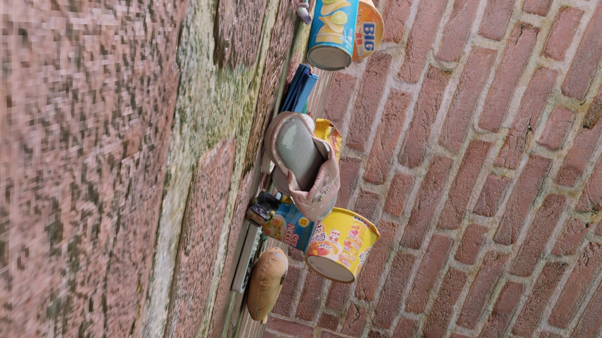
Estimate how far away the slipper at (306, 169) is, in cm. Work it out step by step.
Edges: (271, 122), (333, 206)
Physical span across the line of sight ≈ 17.8 cm
Apparent span = sqrt((333 - 271)^2 + (206 - 122)^2) = 104 px
Focal length ≈ 430 px
Distance = focal length * physical span / apparent span = 430 * 17.8 / 104 = 73.6 cm
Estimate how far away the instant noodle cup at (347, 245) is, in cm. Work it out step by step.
Edges: (358, 214), (323, 276)
Physical span across the line of sight ≈ 14.8 cm
Apparent span = sqrt((358 - 323)^2 + (276 - 214)^2) = 71 px
Distance = focal length * physical span / apparent span = 430 * 14.8 / 71 = 89.6 cm
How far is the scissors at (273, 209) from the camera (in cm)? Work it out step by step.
Edges: (281, 196), (261, 250)
Physical span across the line of sight ≈ 13.1 cm
Apparent span = sqrt((281 - 261)^2 + (250 - 196)^2) = 58 px
Distance = focal length * physical span / apparent span = 430 * 13.1 / 58 = 97.1 cm
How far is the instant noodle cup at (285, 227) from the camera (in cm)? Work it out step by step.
Edges: (262, 226), (307, 246)
Physical span across the line of sight ≈ 10.0 cm
Apparent span = sqrt((307 - 262)^2 + (246 - 226)^2) = 49 px
Distance = focal length * physical span / apparent span = 430 * 10.0 / 49 = 87.8 cm
